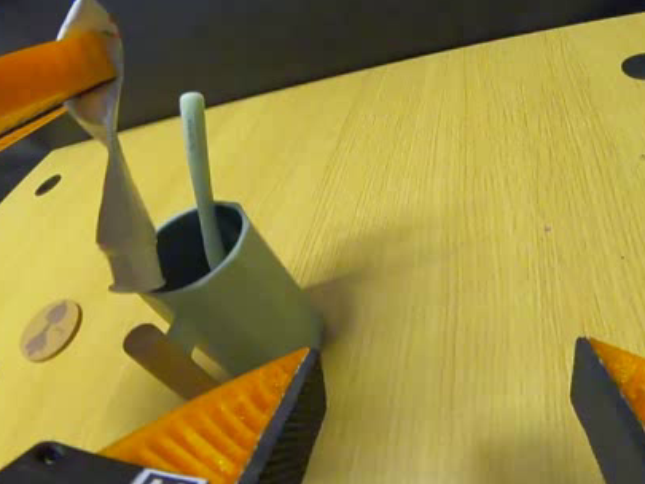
From this vantage point, how far off is the point at <27, 317>?
1) 121 centimetres
2) 48 centimetres
3) 76 centimetres
4) 30 centimetres
2) 48 centimetres
How far off is the point at <177, 144> from whoever took this picture?
1) 66 centimetres
2) 33 centimetres
1) 66 centimetres
Less than 50 centimetres from the camera: is that where the point at <254, 301> is?
1) Yes
2) No
1) Yes
Which one is less deep in the scene, the point at <179, 381> or the point at <226, 462>?
1) the point at <179, 381>
2) the point at <226, 462>
2) the point at <226, 462>
At what distance from the camera does the point at <147, 363> appear?
1) 23 centimetres
2) 12 centimetres
3) 45 centimetres
1) 23 centimetres
is the point at <188, 325> closer than 10 centimetres to the camera
1) No
2) Yes
1) No
Let me check the distance from the point at <27, 317> to the point at <188, 325>.
1) 15 centimetres
2) 7 centimetres
3) 34 centimetres
3) 34 centimetres
